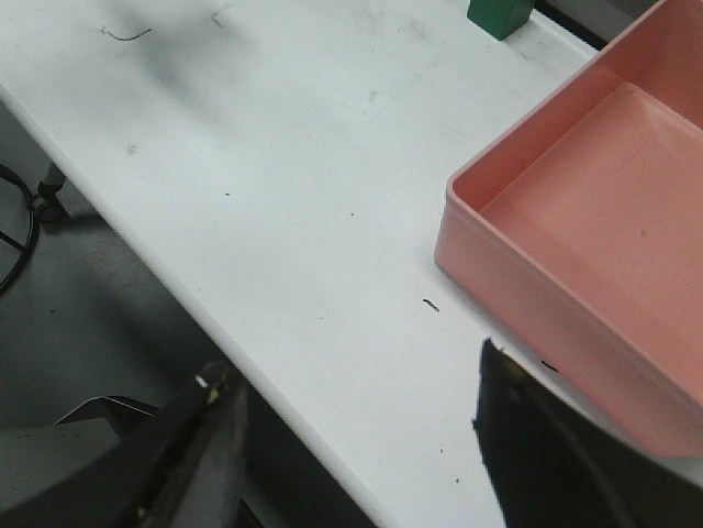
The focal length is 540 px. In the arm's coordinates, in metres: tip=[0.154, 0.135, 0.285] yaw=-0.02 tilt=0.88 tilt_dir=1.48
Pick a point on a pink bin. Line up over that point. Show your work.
Pink bin: at (572, 231)
Spot straight below the gripper: (327, 510)
Error right in the image ≈ 0.207 m
Error up in the image ≈ 0.212 m
Image right, in the arm's axes = (cos(yaw), sin(yaw)) = (cos(-0.02), sin(-0.02)) = (1.000, -0.020)
Image up, in the arm's axes = (-sin(yaw), cos(yaw)) = (0.020, 1.000)
Move = error right * image right + error up * image up = 0.207 * (1.000, -0.020) + 0.212 * (0.020, 1.000) = (0.211, 0.208) m
Target = tip + move = (0.154, 0.135) + (0.211, 0.208) = (0.365, 0.343) m
Length of the move = sqrt(0.211^2 + 0.208^2) = 0.296 m
Lined up already (within 0.02 m)? 0.296 >= 0.02, so no
